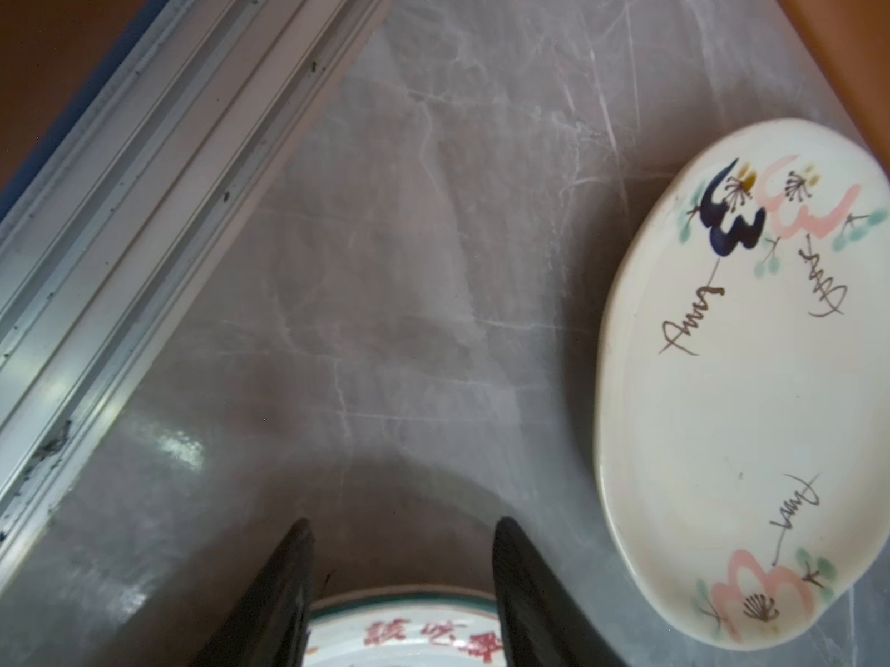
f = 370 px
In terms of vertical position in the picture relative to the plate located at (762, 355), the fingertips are further down.
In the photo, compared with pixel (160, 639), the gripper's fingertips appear higher.
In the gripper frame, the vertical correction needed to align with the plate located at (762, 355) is 1 mm up.
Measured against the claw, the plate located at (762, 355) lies right.
